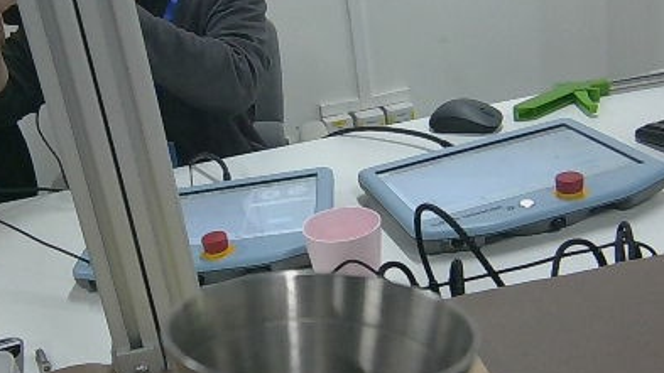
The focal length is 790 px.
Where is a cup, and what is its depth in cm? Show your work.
Position in the image: (343, 232)
Edges: (306, 241), (380, 241)
Size in pixels = 380 - 306 = 74 px
Physical size: about 6.9 cm
Distance = focal length * physical size / size in pixels = 790 * 6.9 / 74 = 73.7 cm
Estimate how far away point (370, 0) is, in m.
2.397
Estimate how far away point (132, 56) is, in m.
0.448
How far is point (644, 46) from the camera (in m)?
2.313
